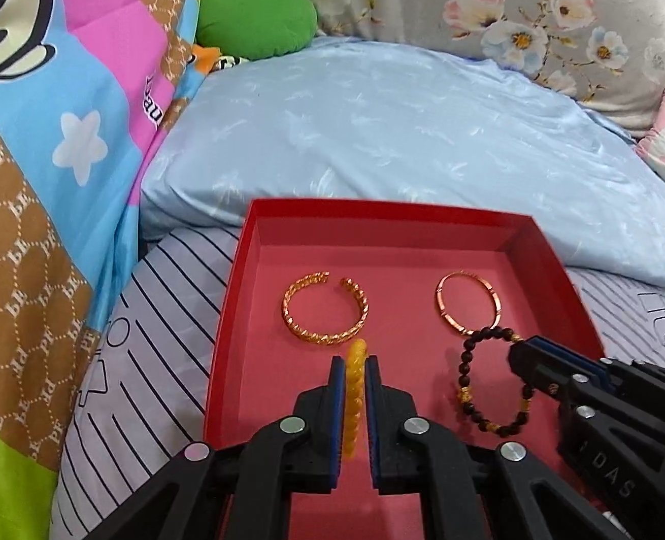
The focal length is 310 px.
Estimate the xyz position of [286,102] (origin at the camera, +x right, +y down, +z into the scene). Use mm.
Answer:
(-67, -232, 387)

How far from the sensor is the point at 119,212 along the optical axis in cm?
23.3

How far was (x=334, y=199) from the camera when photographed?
228mm

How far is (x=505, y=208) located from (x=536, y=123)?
16.11 inches

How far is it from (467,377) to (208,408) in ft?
0.513

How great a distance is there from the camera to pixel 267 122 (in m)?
0.339

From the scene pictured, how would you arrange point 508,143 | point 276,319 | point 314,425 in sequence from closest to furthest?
point 314,425 < point 276,319 < point 508,143

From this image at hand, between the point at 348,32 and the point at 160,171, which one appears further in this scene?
the point at 348,32

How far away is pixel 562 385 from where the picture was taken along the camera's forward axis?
9.8 cm

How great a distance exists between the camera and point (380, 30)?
28.38 inches

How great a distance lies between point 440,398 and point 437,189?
183 mm

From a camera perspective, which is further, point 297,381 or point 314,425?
point 297,381

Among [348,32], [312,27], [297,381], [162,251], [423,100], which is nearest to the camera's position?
[297,381]

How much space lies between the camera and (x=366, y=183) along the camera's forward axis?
261mm

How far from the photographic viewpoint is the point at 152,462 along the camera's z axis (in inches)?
5.49

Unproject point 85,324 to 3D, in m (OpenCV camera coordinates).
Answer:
(-0.202, 0.041, 0.193)

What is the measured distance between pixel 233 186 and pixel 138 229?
0.384ft

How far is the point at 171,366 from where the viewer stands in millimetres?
185

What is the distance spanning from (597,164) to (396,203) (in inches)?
20.11

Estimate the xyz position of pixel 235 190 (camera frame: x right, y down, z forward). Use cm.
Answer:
(-8.5, -7.0, 25.9)

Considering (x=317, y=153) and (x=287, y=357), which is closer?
(x=287, y=357)

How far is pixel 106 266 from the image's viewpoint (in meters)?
0.225

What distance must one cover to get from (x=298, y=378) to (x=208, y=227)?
170 millimetres
